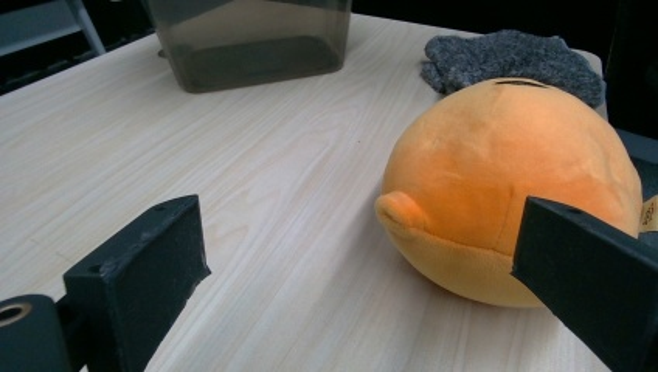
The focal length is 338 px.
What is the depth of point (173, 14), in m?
0.313
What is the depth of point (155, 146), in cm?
30.8
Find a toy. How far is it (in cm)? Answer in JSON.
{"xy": [503, 187], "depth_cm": 14.1}
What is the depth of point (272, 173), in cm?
28.0
